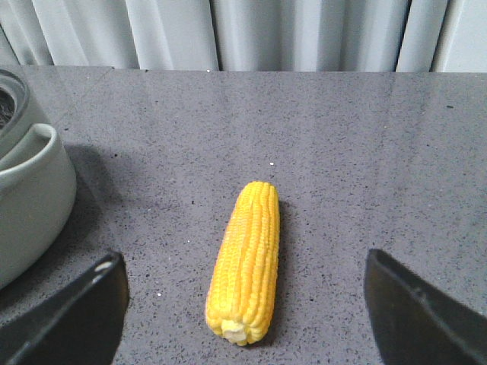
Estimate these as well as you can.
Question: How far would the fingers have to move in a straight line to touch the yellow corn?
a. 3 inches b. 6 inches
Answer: b. 6 inches

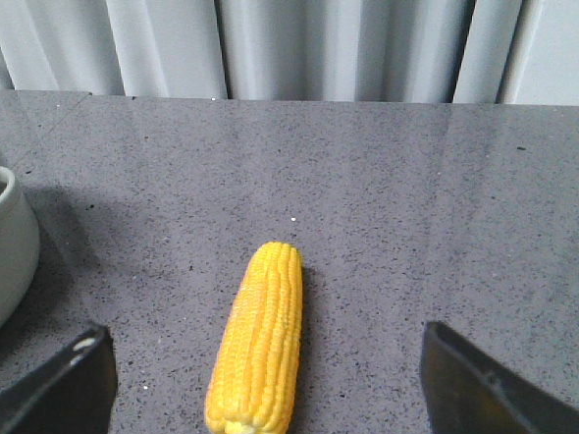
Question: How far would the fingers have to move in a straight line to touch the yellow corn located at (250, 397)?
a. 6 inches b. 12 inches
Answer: a. 6 inches

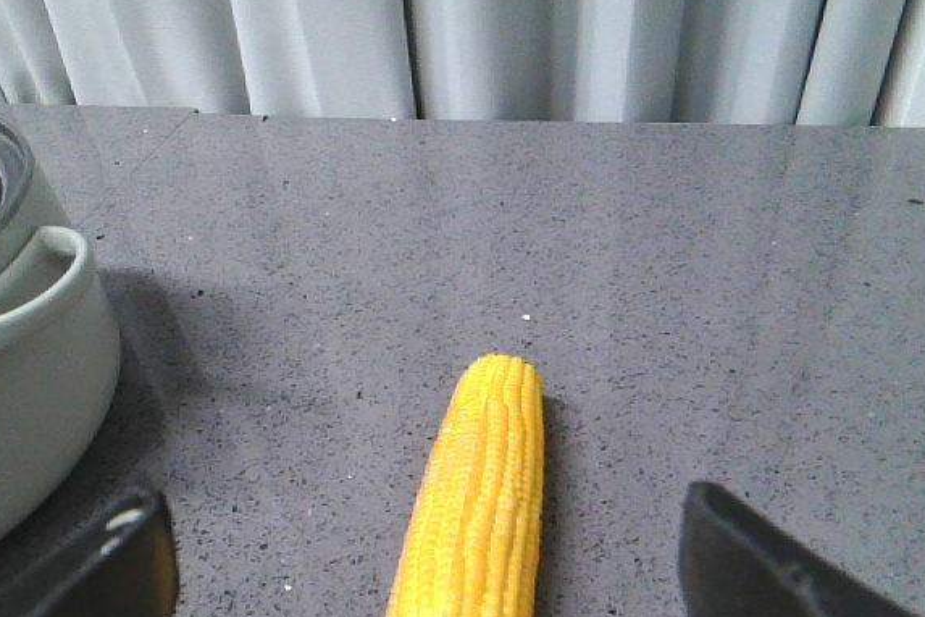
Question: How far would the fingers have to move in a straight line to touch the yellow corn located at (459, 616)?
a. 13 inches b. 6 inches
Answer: b. 6 inches

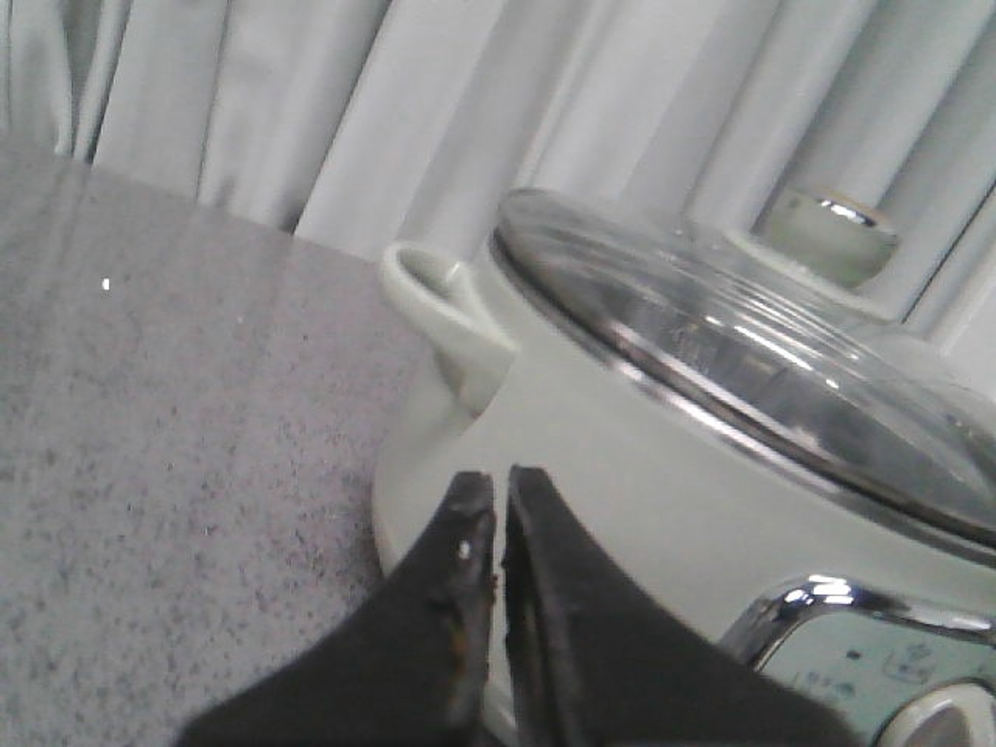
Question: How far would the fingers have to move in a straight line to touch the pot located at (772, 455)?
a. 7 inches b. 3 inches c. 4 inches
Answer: c. 4 inches

